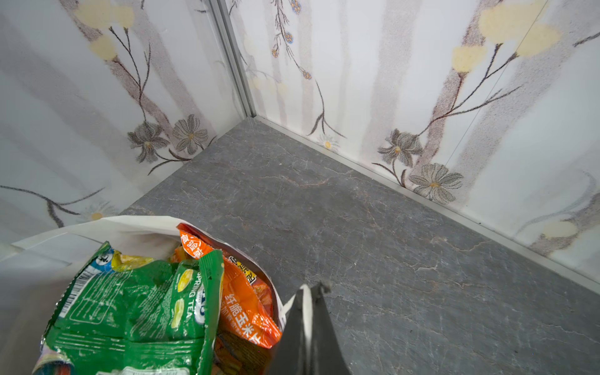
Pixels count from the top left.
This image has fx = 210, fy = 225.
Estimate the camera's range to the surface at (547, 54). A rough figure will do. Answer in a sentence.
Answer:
Its depth is about 268 mm.
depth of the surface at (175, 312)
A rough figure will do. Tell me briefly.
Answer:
Maybe 168 mm.
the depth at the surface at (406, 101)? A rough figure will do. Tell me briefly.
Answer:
Estimated at 410 mm.
